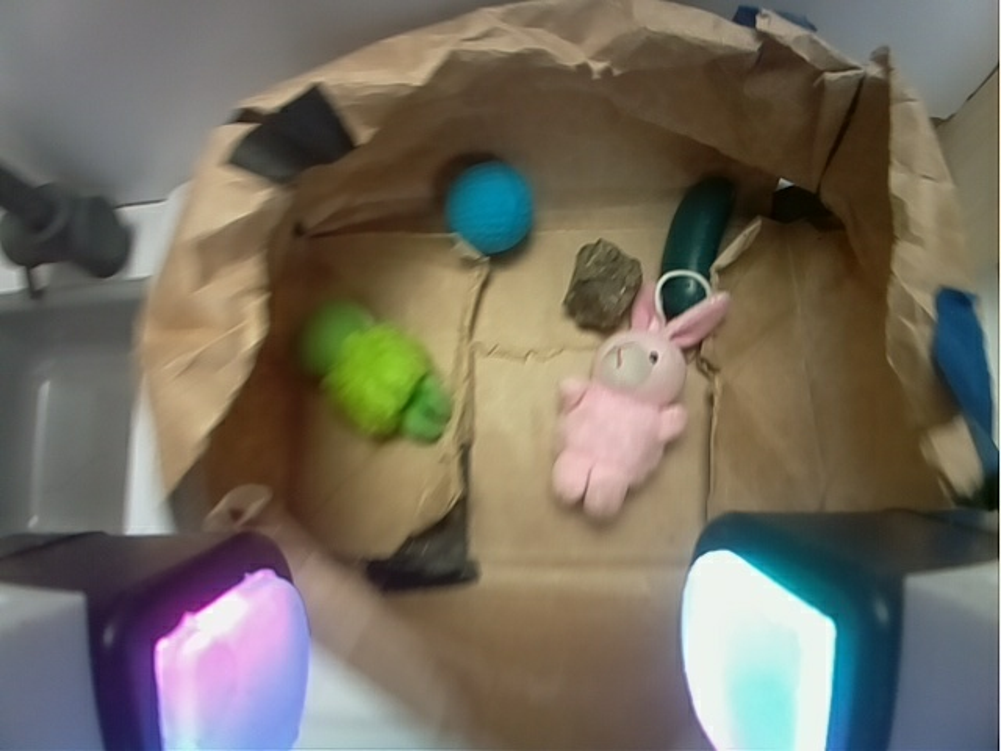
The span of the green plush located at (376, 377) from edge to edge is 4.5 cm.
Of the paper bin located at (204, 312) and the dark tube located at (693, 230), the more distant from the viewpoint is the dark tube.
The physical width of the brown rock located at (602, 287) comes out to 2.9 cm.
The estimated depth of the bunny located at (618, 415) from the camera is 20.4 cm.
Along its longest axis, the green plush located at (376, 377) measures 7.4 cm.
